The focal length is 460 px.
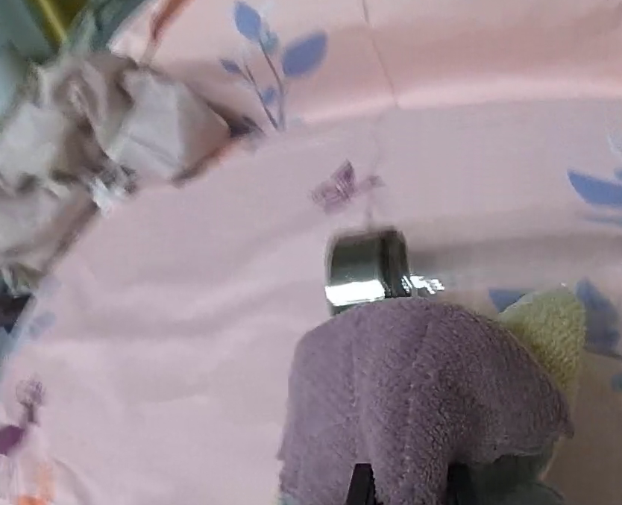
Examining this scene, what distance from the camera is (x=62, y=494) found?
26.4 centimetres

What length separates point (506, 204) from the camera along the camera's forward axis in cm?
28.1

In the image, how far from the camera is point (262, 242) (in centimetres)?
34.2

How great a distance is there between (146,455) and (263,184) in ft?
0.764

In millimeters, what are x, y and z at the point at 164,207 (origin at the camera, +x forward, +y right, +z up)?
(430, -142, 48)

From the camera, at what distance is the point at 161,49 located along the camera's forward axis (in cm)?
46.6

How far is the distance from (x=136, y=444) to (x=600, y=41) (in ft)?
1.627

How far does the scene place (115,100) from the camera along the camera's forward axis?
1.450 ft

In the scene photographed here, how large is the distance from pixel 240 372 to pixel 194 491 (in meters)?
0.077

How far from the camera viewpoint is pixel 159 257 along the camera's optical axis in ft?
1.247

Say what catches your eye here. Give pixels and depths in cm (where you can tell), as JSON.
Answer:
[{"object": "purple towel", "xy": [414, 401], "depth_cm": 10.4}, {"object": "clear bottle", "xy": [487, 267]}]

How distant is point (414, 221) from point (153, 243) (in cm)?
23.2

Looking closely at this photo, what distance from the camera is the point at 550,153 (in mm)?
304

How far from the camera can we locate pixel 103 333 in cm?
34.8

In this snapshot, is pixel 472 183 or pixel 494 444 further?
pixel 472 183

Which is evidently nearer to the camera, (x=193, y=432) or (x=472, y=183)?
(x=193, y=432)

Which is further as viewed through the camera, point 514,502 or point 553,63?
point 553,63

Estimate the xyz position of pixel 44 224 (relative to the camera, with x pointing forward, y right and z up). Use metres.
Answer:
(0.442, -0.291, 0.047)
